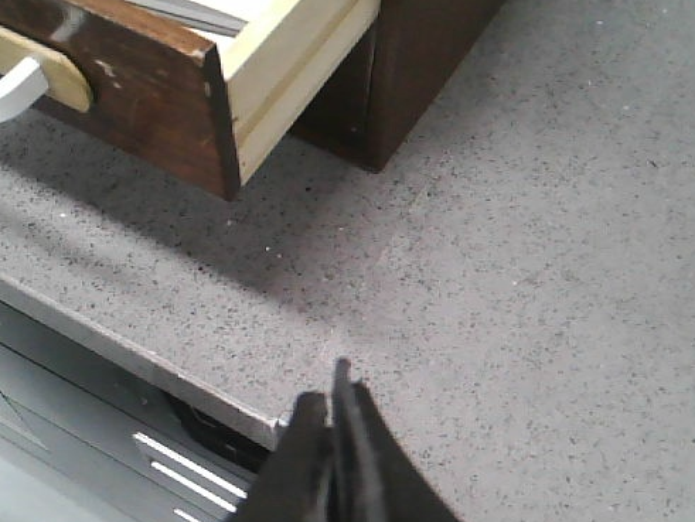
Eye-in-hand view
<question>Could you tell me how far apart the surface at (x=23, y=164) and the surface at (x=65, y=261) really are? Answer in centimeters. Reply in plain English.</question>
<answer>8.2cm or so.</answer>
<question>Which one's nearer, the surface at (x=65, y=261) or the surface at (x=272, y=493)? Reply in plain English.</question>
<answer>The surface at (x=272, y=493) is closer.</answer>
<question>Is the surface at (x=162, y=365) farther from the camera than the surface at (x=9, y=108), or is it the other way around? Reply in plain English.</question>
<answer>That's the surface at (x=162, y=365).</answer>
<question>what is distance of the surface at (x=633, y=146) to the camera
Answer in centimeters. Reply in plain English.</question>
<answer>I'd estimate 46.5cm.</answer>
